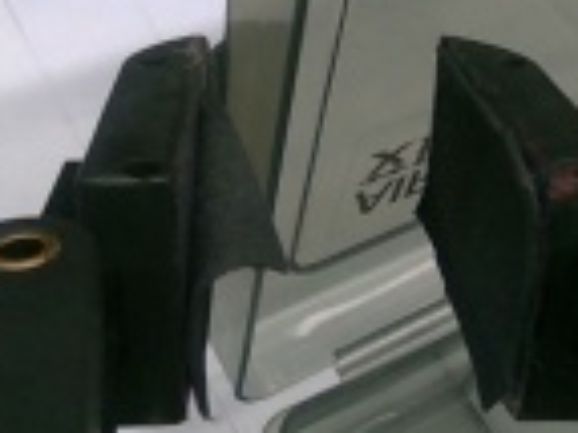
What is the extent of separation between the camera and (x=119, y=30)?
221mm

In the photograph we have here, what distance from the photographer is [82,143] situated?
0.202 m

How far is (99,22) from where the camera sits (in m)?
0.222

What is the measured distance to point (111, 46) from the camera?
21.8 centimetres
